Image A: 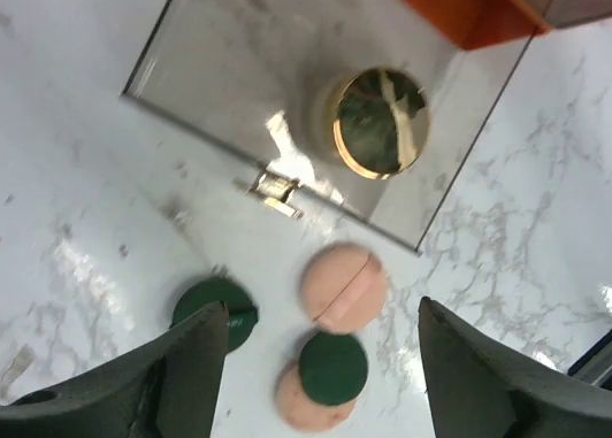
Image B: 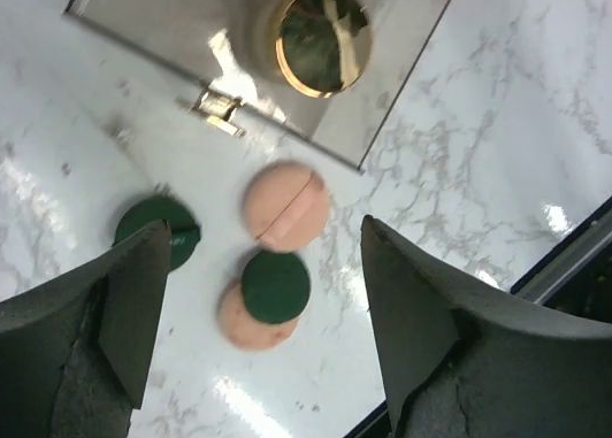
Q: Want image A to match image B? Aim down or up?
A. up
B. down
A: B
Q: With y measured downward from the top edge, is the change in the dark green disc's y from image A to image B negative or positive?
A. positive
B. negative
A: B
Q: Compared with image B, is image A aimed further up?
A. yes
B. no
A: A
